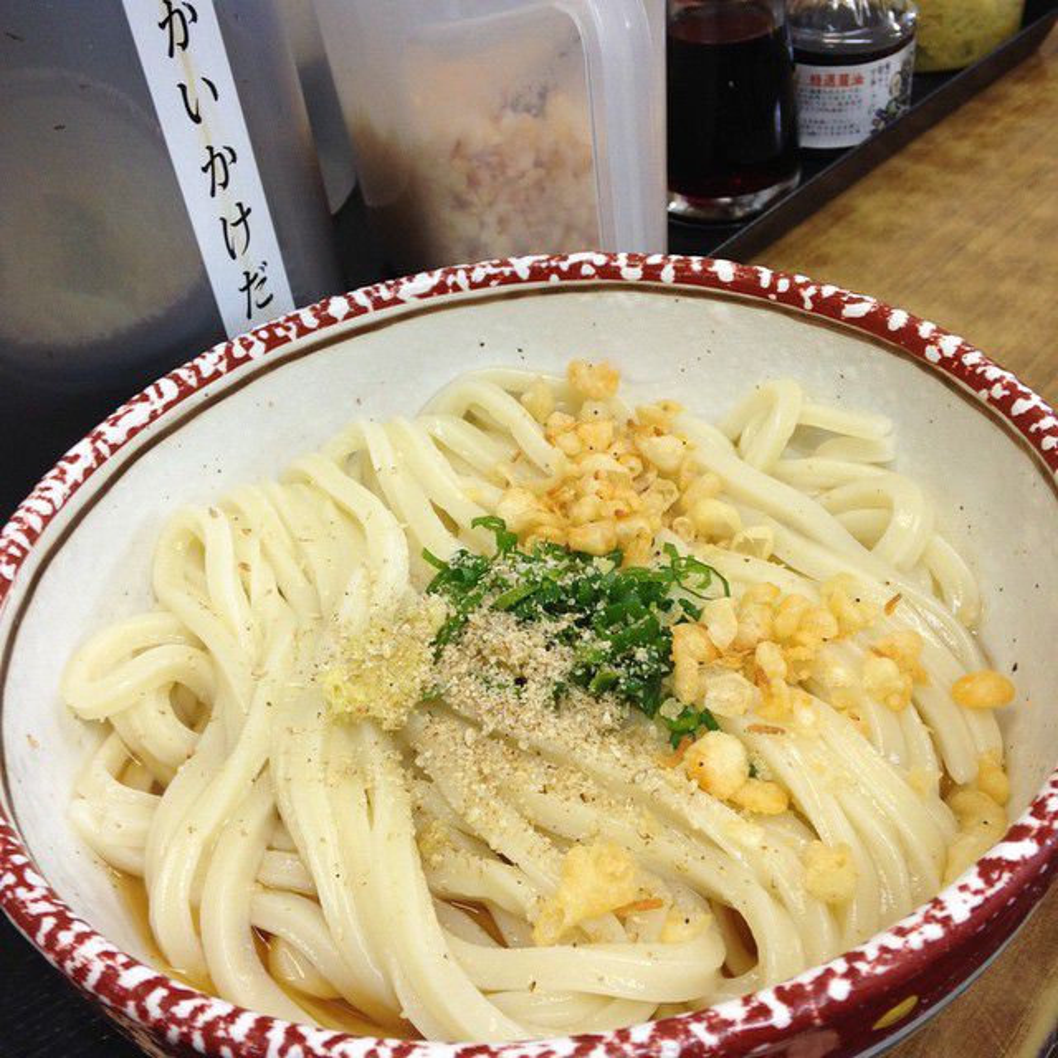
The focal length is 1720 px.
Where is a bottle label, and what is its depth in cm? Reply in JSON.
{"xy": [852, 100], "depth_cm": 78.6}
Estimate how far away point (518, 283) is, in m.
0.57
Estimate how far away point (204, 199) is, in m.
0.55
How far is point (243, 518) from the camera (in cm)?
55.2
